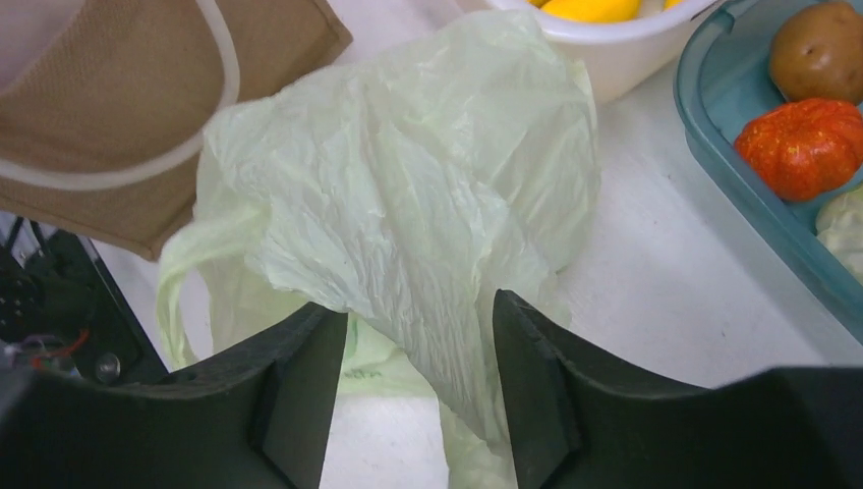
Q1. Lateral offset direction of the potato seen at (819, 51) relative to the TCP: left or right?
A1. right

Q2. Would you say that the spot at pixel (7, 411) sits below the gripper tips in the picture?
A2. yes

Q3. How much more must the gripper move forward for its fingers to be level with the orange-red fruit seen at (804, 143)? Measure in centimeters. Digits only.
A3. 17.1

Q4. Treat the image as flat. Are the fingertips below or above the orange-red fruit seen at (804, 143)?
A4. below

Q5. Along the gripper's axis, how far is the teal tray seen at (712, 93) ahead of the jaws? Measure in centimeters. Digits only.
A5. 26.8

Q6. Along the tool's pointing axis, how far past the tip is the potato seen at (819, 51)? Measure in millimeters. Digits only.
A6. 245

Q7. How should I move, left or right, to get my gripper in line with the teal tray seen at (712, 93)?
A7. right

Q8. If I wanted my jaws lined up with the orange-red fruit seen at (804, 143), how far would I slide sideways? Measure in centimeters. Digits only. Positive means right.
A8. 27.0

